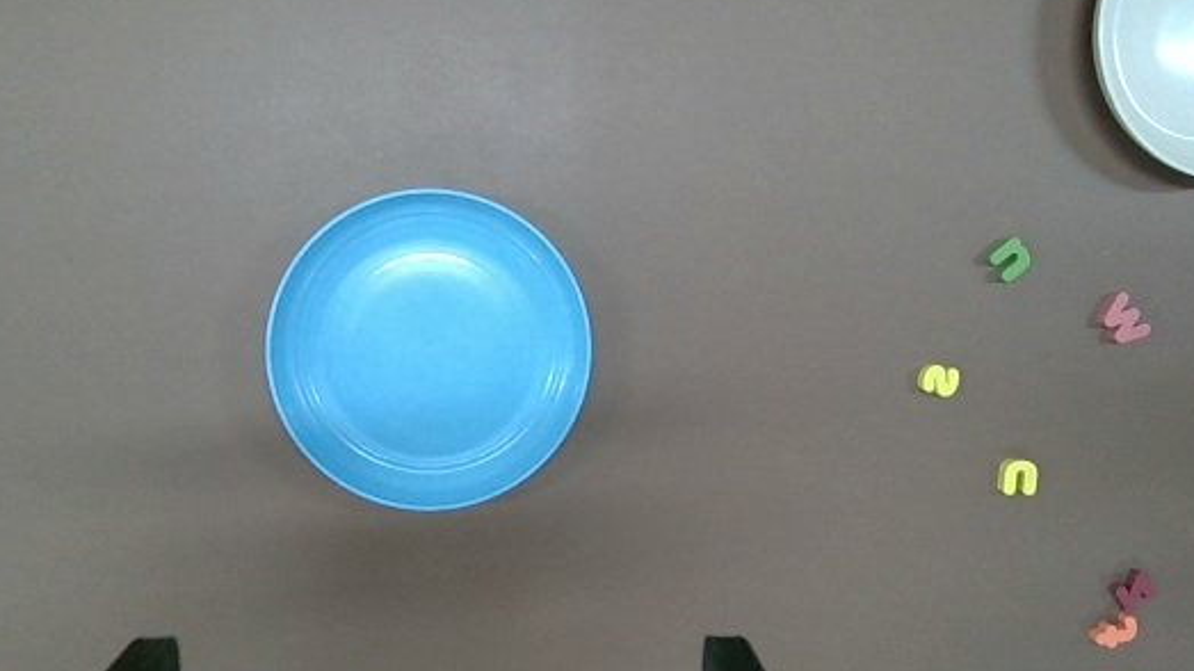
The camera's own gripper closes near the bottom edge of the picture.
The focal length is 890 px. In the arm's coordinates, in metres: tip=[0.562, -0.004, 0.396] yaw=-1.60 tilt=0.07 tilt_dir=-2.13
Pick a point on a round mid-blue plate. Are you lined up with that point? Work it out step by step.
Round mid-blue plate: at (430, 318)
Going straight down, the gripper lands at: (444, 344)
Gap right in the image ≈ -0.008 m
Gap up in the image ≈ 0.017 m
Image right, in the arm's axes = (cos(yaw), sin(yaw)) = (cos(-1.60), sin(-1.60)) = (-0.029, -1.000)
Image up, in the arm's axes = (-sin(yaw), cos(yaw)) = (1.000, -0.029)
Move = gap right · image right + gap up · image up = -0.008 · (-0.029, -1.000) + 0.017 · (1.000, -0.029) = (0.017, 0.008) m
Goal = tip + move = (0.562, -0.004) + (0.017, 0.008) = (0.579, 0.004) m
Length of the move = √(0.017² + 0.008²) = 0.019 m
Lined up (within 0.02 m)? 0.019 < 0.02, so yes
